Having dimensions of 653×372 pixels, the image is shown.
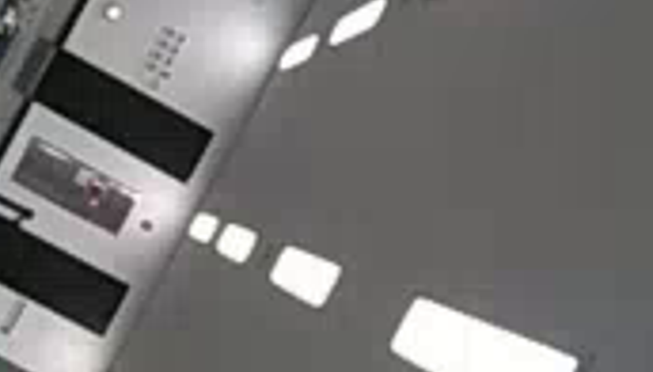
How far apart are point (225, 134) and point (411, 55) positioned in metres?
4.250

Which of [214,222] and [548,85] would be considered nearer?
[548,85]

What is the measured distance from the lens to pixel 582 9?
4060mm

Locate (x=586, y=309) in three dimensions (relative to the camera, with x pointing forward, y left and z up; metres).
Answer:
(2.919, -0.826, -0.412)

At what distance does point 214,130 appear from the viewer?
9.681 meters

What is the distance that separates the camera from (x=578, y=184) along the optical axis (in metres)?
3.331

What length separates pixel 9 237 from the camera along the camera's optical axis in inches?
362.42

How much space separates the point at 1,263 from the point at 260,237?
160.51 inches

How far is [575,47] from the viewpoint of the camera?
3918mm

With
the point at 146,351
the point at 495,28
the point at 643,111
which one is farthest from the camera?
the point at 146,351

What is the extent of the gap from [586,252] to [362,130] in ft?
9.800

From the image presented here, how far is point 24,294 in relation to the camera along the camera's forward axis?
9255mm

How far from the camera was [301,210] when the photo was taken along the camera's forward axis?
6.193 m

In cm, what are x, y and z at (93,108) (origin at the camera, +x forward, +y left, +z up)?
(936.3, 272.9, 92.3)

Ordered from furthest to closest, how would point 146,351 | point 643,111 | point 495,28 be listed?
point 146,351 → point 495,28 → point 643,111

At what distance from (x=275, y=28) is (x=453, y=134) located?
5.579 m

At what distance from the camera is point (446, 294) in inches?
147.49

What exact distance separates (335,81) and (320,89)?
0.318 m

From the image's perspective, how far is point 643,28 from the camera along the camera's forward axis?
11.597 feet

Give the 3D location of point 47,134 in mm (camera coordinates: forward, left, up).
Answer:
(9255, 3258, 616)

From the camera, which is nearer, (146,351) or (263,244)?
(263,244)

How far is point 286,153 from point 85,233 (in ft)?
10.678

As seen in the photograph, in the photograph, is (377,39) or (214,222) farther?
(214,222)
